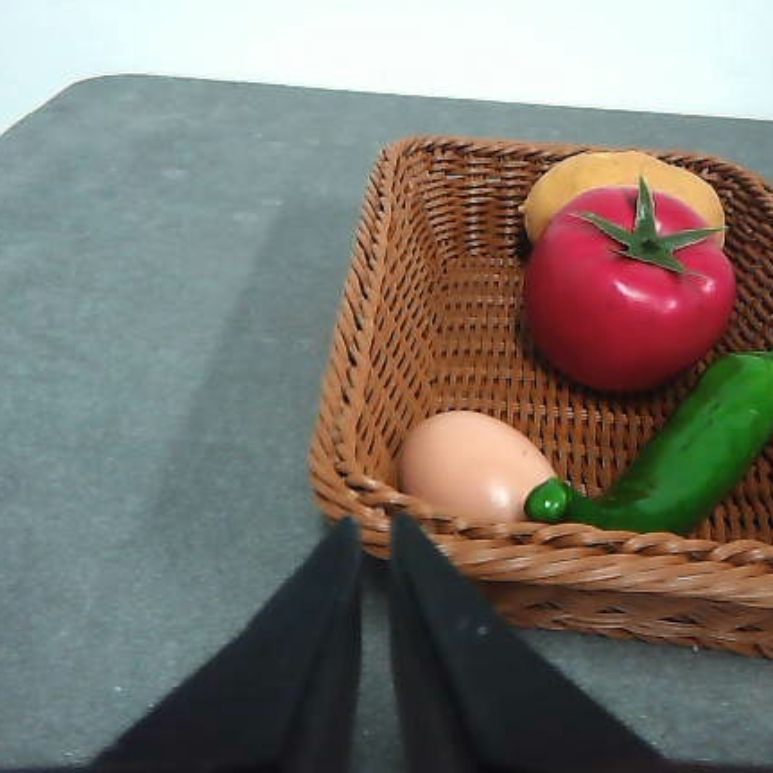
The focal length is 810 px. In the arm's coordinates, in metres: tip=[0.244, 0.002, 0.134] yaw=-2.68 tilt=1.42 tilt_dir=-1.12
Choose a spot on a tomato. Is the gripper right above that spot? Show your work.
Tomato: at (628, 287)
Where the gripper would land: below the picture
Error right in the picture ≈ 0.093 m
Error up in the picture ≈ 0.175 m
Picture right, in the arm's axes = (cos(yaw), sin(yaw)) = (cos(-2.68), sin(-2.68)) = (-0.895, -0.445)
Picture up, in the arm's axes = (-sin(yaw), cos(yaw)) = (0.445, -0.895)
Move = error right × picture right + error up × picture up = 0.093 × (-0.895, -0.445) + 0.175 × (0.445, -0.895) = (-0.005, -0.198) m
New position = tip + move = (0.244, 0.002) + (-0.005, -0.198) = (0.239, -0.196) m
Length of the move = √((-0.005)² + (-0.198)²) = 0.198 m
Lined up (within 0.02 m)? 0.198 ≥ 0.02, so no
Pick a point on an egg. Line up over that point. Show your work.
Egg: at (474, 465)
Where the gripper would land: below the picture
Error right in the picture ≈ 0.032 m
Error up in the picture ≈ 0.104 m
Picture right, in the arm's axes = (cos(yaw), sin(yaw)) = (cos(-2.68), sin(-2.68)) = (-0.895, -0.445)
Picture up, in the arm's axes = (-sin(yaw), cos(yaw)) = (0.445, -0.895)
Move = error right × picture right + error up × picture up = 0.032 × (-0.895, -0.445) + 0.104 × (0.445, -0.895) = (0.018, -0.107) m
New position = tip + move = (0.244, 0.002) + (0.018, -0.107) = (0.262, -0.105) m
Length of the move = √(0.018² + (-0.107)²) = 0.109 m
Lined up before moving (within 0.02 m)? 0.109 ≥ 0.02, so no
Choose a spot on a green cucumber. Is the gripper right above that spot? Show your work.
Green cucumber: at (693, 447)
Where the gripper would land: below the picture
Error right in the picture ≈ 0.108 m
Error up in the picture ≈ 0.127 m
Picture right, in the arm's axes = (cos(yaw), sin(yaw)) = (cos(-2.68), sin(-2.68)) = (-0.895, -0.445)
Picture up, in the arm's axes = (-sin(yaw), cos(yaw)) = (0.445, -0.895)
Move = error right × picture right + error up × picture up = 0.108 × (-0.895, -0.445) + 0.127 × (0.445, -0.895) = (-0.040, -0.162) m
New position = tip + move = (0.244, 0.002) + (-0.040, -0.162) = (0.204, -0.160) m
Length of the move = √((-0.040)² + (-0.162)²) = 0.167 m
Lined up (within 0.02 m)? 0.167 ≥ 0.02, so no
